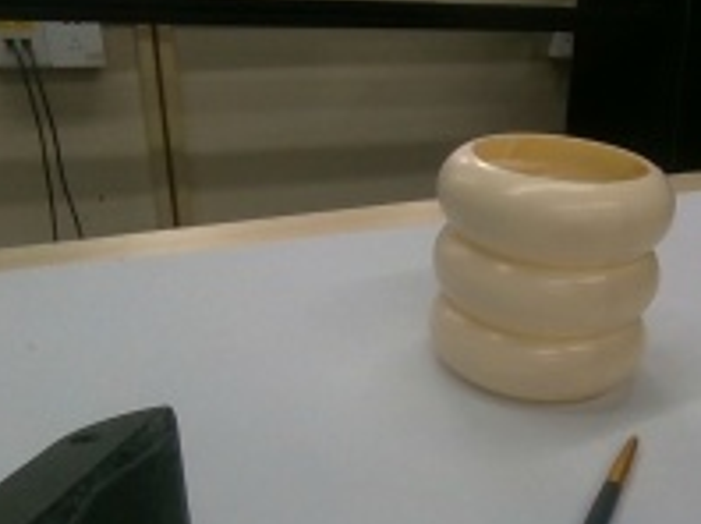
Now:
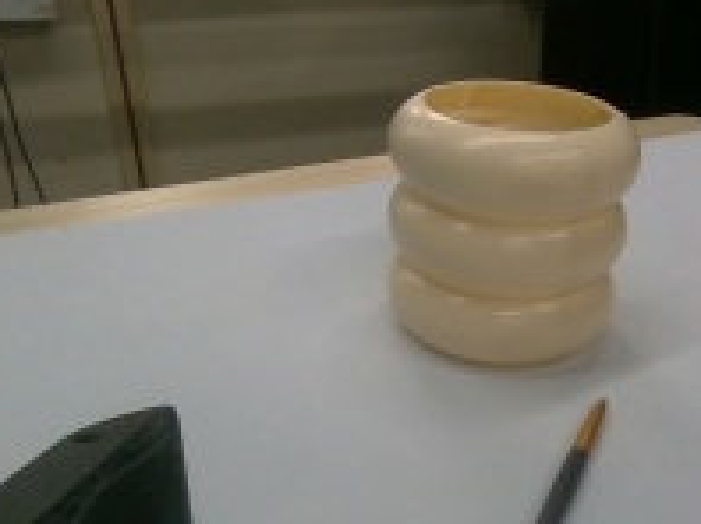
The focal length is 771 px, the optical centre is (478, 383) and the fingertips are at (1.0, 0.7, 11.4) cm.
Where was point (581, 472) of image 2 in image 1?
[615, 503]
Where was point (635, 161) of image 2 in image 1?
[669, 212]
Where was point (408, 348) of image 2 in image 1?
[447, 383]
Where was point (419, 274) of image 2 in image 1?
[460, 312]
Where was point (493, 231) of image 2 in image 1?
[533, 273]
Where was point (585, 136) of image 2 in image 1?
[624, 187]
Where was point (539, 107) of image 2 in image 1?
[579, 160]
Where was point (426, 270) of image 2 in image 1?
[467, 309]
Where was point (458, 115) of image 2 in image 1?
[504, 164]
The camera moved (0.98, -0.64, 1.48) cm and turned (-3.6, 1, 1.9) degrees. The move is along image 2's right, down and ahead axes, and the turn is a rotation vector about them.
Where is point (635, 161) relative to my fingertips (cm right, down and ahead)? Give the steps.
Match in image 1: (669, 212)
Lens distortion: small
Corrected for the turn = (669, 212) rotated by (3.6, -1, -1.9) degrees = (651, 155)
Disparity in x = 651 − 635 = 16 px
Pixels from centre = 651 − 478 = 173 px
Depth = (focal length × move right − pixels from centre × move ahead) ÷ disparity = (771 × 0.98 − 173 × 1.48) ÷ 16 = (755.58 − 256.04) ÷ 16 = 499.54 ÷ 16 = 31.2 cm
Right of the camera = (x − centre x) × depth ÷ focal length = (635 − 478) × 31.2 ÷ 771 = 6.4 cm
Down from the camera = (y − centre y) × depth ÷ focal length = (161 − 383) × 31.2 ÷ 771 = -9.0 cm
From the fingertips = (right, down, depth) − fingertips = (6.4, -9.0, 31.2) − (1.0, 0.7, 11.4) = (5.4, -9.7, 19.8) cm
Between the fingers? no
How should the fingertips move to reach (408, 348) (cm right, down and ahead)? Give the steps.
Match in image 1: (447, 383)
Lens distortion: small
Corrected for the turn = (447, 383) rotated by (3.6, -1, -1.9) degrees = (433, 336)
Disparity in x = 433 − 408 = 25 px
Pixels from centre = 433 − 478 = -45 px
Depth = (focal length × move right − pixels from centre × move ahead) ÷ disparity = (771 × 0.98 − (-45) × 1.48) ÷ 25 = (755.58 − (-66.6)) ÷ 25 = 822.18 ÷ 25 = 32.9 cm
Right of the camera = (x − centre x) × depth ÷ focal length = (408 − 478) × 32.9 ÷ 771 = -3.0 cm
Down from the camera = (y − centre y) × depth ÷ focal length = (348 − 383) × 32.9 ÷ 771 = -1.5 cm
From the fingertips = (right, down, depth) − fingertips = (-3.0, -1.5, 32.9) − (1.0, 0.7, 11.4) = (-4.0, -2.2, 21.5) cm
Between the fingers? no
